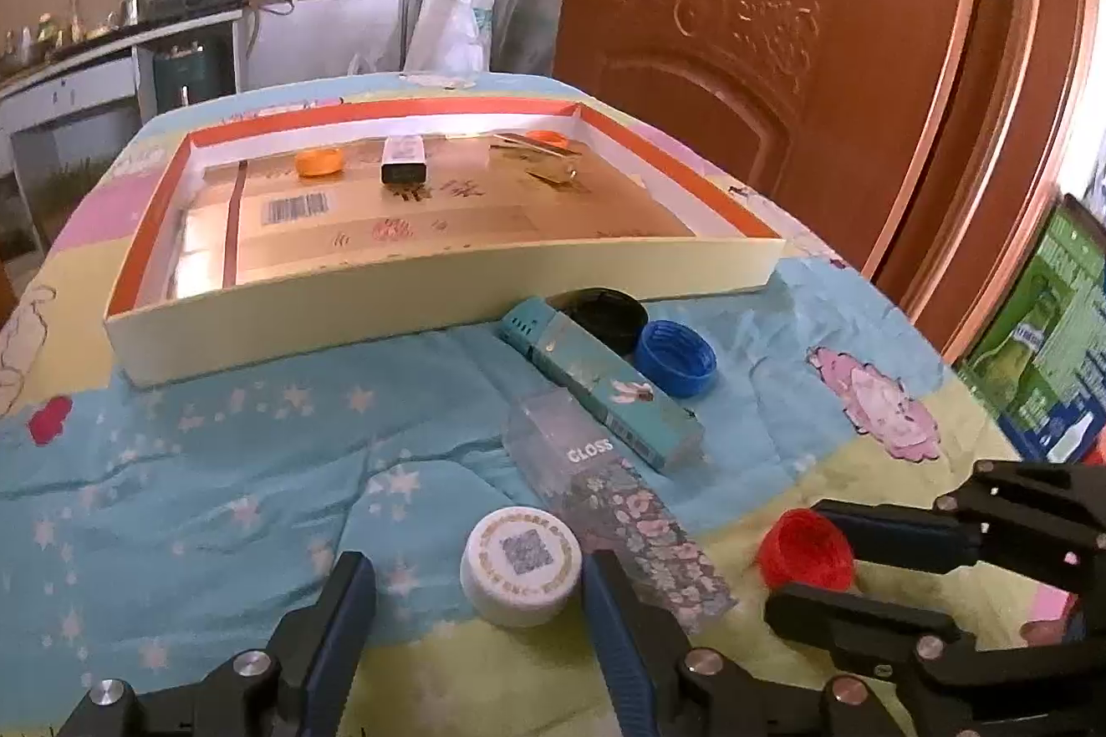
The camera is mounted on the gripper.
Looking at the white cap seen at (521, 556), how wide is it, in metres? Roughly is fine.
About 0.03 metres.
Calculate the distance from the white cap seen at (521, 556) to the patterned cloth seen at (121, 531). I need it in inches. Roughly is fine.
5 inches or so.
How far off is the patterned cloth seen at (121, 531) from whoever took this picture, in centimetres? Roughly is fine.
The depth is 12 centimetres.
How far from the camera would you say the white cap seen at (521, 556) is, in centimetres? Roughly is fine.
Close to 12 centimetres.
